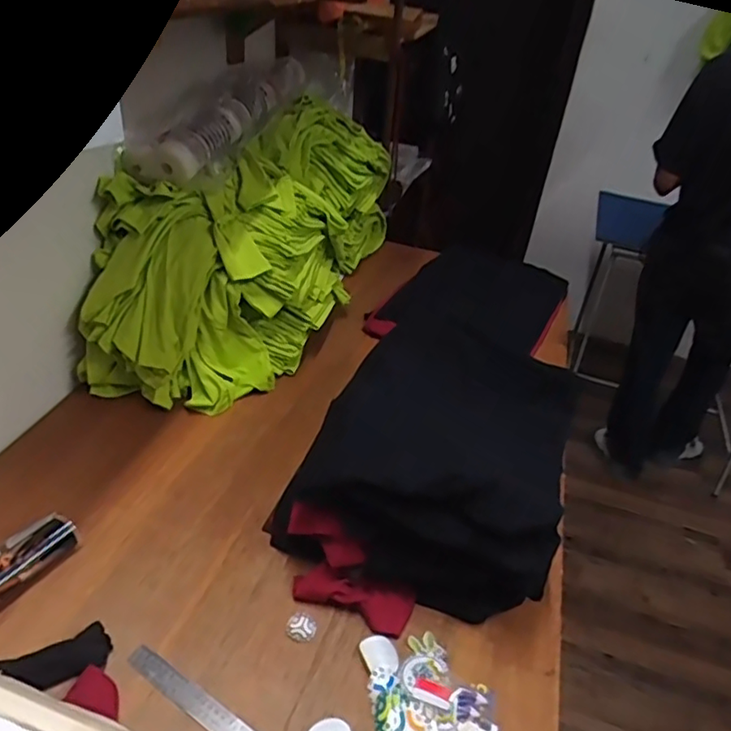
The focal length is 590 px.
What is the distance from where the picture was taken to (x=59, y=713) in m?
0.513

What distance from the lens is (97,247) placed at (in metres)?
1.058

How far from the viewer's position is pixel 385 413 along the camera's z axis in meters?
1.245

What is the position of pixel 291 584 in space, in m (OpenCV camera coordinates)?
(-0.102, 0.304, 0.820)

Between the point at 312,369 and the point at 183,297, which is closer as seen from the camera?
the point at 183,297

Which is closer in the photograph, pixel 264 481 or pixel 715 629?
pixel 264 481

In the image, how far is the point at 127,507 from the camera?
88.4 centimetres

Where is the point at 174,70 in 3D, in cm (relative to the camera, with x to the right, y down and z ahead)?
(-41.1, -63.4, 126.6)

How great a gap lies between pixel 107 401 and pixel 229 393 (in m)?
0.226

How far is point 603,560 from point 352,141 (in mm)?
1461

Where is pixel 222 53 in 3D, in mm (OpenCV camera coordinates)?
(-320, -701, 1324)

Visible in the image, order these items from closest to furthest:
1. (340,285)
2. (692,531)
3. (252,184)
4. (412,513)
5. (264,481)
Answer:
(412,513) → (264,481) → (252,184) → (340,285) → (692,531)

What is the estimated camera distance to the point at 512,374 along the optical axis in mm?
1117

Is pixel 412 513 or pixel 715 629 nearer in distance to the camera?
pixel 412 513

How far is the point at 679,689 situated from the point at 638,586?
289 millimetres

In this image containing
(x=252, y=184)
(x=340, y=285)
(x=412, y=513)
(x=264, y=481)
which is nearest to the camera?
(x=412, y=513)

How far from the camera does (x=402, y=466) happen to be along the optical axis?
71.0cm

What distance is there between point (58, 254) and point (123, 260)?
0.368 ft

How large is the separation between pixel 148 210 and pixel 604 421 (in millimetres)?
1982

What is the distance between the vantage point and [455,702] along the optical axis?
0.713m

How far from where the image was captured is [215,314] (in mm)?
1060

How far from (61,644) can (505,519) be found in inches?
21.93

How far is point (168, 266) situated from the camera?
3.295 feet
